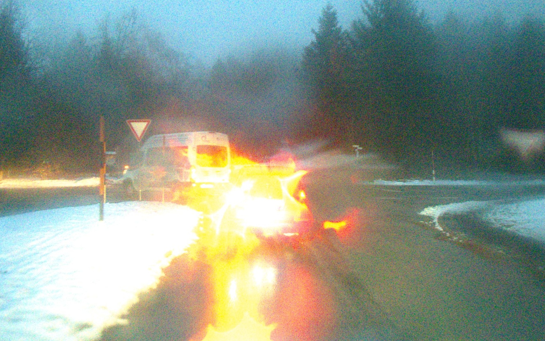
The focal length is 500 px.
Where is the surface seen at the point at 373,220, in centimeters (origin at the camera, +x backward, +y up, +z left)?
(-1414, -136, -286)

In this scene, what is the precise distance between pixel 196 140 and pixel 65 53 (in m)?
26.2

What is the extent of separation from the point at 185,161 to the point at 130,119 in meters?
2.95

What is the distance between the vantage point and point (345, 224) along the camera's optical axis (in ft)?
43.0

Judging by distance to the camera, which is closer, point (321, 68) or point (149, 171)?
point (149, 171)

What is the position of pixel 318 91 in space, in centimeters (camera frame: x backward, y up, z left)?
(-5466, 824, -504)

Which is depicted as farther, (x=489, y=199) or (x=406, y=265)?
(x=489, y=199)

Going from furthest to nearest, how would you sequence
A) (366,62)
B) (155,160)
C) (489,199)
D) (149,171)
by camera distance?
(366,62), (149,171), (489,199), (155,160)

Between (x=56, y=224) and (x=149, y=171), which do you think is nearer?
(x=56, y=224)

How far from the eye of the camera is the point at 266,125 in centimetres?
952

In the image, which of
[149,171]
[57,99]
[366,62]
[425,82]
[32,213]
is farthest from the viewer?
[425,82]

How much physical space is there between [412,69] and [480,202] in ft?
110

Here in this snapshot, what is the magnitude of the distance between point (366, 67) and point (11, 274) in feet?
155

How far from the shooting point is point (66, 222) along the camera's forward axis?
1071cm

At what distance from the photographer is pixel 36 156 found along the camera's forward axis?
38163 millimetres

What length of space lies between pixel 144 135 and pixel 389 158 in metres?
35.1

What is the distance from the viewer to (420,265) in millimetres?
7874

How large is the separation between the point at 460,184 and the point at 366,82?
1744 cm

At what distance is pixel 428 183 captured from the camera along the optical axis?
118 ft

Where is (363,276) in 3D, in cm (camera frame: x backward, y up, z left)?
(-706, -144, -130)

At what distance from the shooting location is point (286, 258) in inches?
359

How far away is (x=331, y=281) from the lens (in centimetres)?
676

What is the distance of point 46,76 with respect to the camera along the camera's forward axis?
37.9m
